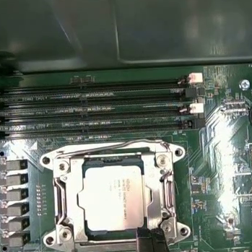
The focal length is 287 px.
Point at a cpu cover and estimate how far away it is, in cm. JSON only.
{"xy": [71, 203], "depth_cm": 19.6}
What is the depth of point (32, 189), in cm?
20.2
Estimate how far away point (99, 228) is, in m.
0.193
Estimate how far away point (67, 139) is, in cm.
20.4
